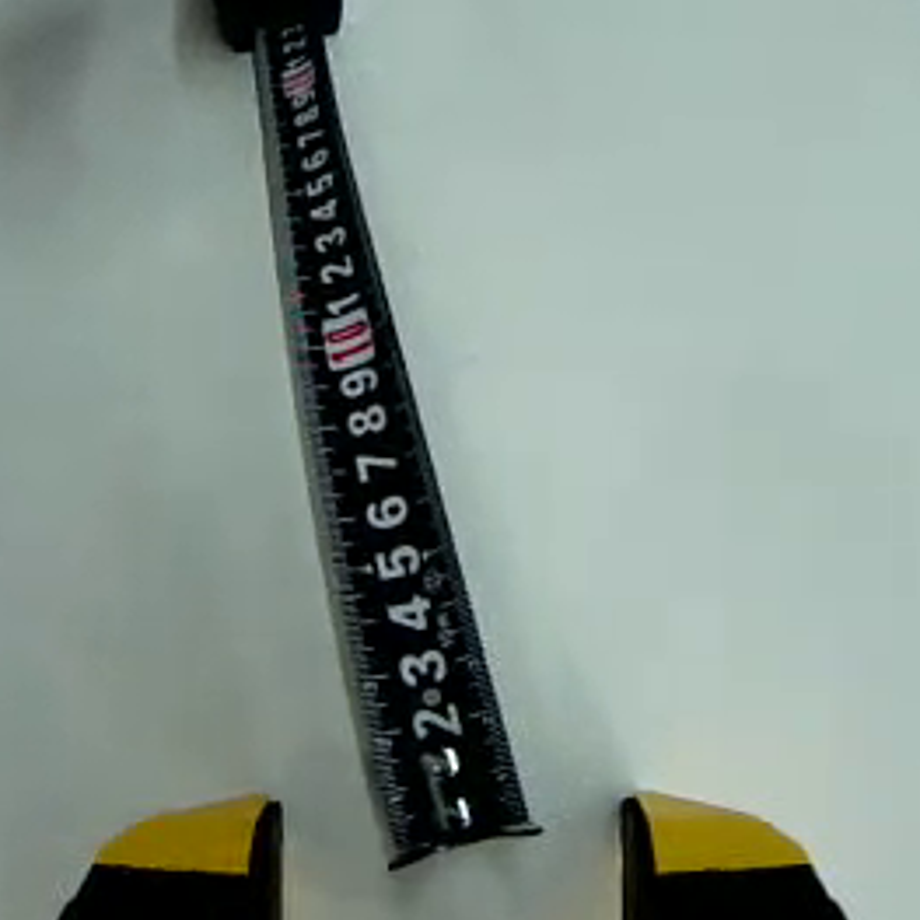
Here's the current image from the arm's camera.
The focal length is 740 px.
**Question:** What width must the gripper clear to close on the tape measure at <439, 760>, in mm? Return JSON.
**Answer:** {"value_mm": 23}

